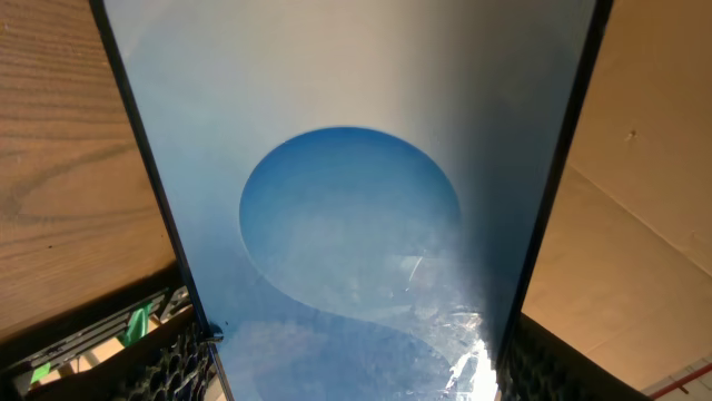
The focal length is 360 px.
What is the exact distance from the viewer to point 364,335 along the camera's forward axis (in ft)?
0.282

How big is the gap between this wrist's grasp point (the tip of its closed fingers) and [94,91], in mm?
199

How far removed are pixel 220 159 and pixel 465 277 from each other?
5.5 centimetres

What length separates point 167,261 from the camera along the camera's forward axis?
409 millimetres

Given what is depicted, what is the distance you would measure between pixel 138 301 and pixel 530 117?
439mm

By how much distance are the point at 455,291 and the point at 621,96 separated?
33.76 inches

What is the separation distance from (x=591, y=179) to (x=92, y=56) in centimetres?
87.8

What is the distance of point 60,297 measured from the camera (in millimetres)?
306

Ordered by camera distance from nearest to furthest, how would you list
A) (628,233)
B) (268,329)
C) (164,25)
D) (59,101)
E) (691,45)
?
(164,25)
(268,329)
(59,101)
(691,45)
(628,233)

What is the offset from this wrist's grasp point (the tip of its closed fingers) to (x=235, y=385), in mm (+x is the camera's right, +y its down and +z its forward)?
(-32, 16, 1)

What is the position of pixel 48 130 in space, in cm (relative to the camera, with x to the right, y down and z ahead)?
(-16.7, -3.8, 19.2)

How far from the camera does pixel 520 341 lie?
81mm

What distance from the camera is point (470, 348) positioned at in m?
0.085

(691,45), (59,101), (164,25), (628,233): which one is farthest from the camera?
(628,233)

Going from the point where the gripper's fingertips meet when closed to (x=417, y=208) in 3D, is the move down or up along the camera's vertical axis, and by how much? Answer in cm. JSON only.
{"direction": "up", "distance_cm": 3.2}

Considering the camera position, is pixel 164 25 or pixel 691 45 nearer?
pixel 164 25

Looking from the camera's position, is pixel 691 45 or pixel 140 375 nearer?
pixel 140 375

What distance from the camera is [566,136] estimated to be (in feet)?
0.206

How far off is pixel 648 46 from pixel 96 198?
36.01 inches

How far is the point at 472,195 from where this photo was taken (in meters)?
0.068

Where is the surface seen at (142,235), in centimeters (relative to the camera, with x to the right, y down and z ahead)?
(-20.1, 3.2, 33.4)

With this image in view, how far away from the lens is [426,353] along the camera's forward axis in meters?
0.087

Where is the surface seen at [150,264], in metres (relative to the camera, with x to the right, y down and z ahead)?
(-0.224, 0.068, 0.386)

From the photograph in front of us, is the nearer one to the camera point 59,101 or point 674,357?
point 59,101

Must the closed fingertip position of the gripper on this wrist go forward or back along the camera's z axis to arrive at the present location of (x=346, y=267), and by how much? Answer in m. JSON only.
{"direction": "back", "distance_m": 0.018}

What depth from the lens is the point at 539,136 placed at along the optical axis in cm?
6.2
